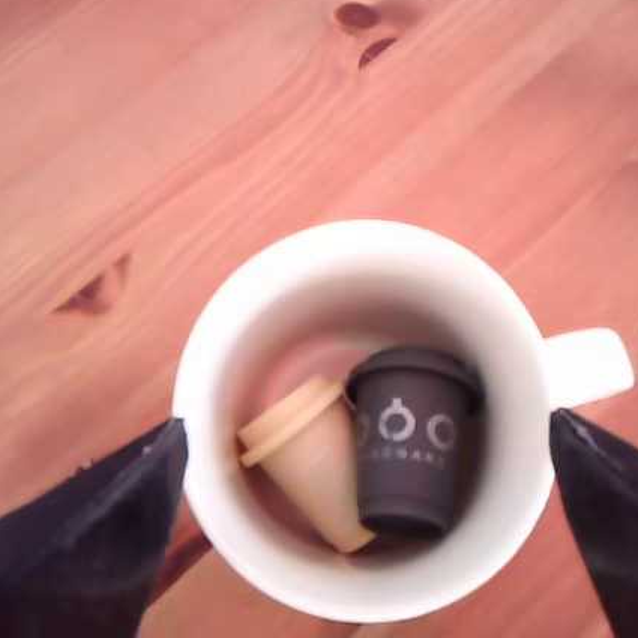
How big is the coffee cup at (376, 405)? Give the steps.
Physical size ≈ 8.3 cm
Edges: (255, 584), (478, 257)
Size in pixels = sqrt((478 - 255)^2 + (584 - 257)^2) = 396 px
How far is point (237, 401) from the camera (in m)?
0.177
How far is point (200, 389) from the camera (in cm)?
14.6
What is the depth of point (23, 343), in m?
0.225
